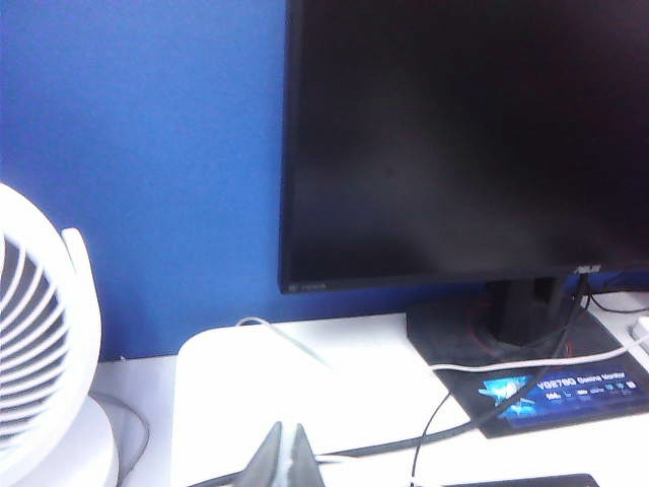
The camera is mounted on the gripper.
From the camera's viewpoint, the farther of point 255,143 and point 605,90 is point 255,143.
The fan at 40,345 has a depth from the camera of 28.6 cm.
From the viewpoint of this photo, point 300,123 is 32.5 cm away.
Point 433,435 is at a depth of 43.8 cm.
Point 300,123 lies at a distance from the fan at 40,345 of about 22.0 cm.
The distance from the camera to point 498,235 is 41.6 cm.
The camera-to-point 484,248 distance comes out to 42.0 cm.
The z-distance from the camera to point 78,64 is 40.6 cm.
